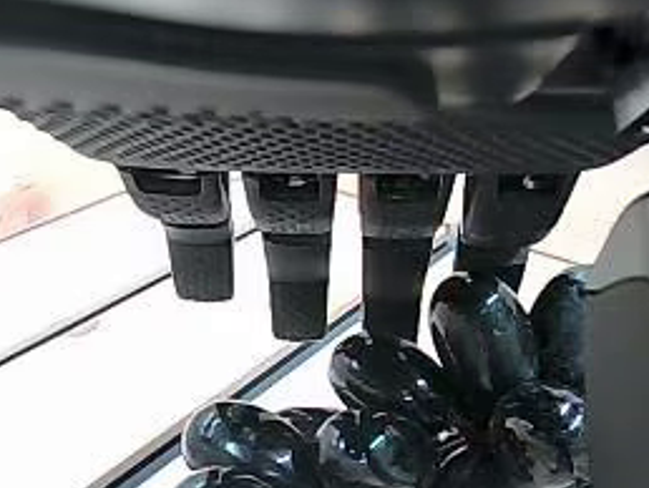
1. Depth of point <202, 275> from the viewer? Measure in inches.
5.3 in
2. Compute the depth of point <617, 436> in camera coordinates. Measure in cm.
8.0 cm
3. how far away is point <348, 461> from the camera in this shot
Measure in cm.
13.5 cm
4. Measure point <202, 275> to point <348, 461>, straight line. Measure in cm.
4.2 cm
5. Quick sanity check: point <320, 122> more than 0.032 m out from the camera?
yep
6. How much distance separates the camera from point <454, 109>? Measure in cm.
6.7 cm
